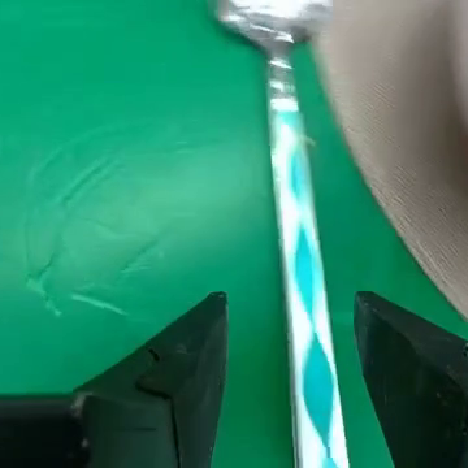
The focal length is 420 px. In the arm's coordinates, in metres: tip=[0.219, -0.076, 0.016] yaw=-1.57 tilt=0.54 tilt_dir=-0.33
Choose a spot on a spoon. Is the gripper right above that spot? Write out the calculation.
Spoon: pixel (298, 306)
Spot straight below the gripper: (270, 310)
Gap right in the picture ≈ 0.008 m
Gap up in the picture ≈ 0.001 m
Picture right, in the arm's axes = (cos(yaw), sin(yaw)) = (cos(-1.57), sin(-1.57)) = (0.001, -1.000)
Picture up, in the arm's axes = (-sin(yaw), cos(yaw)) = (1.000, 0.001)
Move = gap right × picture right + gap up × picture up = 0.008 × (0.001, -1.000) + 0.001 × (1.000, 0.001) = (0.001, -0.008) m
Target = tip + move = (0.219, -0.076) + (0.001, -0.008) = (0.220, -0.084) m
Distance to move = √(0.001² + (-0.008)²) = 0.008 m
Lined up (within 0.02 m)? 0.008 < 0.02, so yes
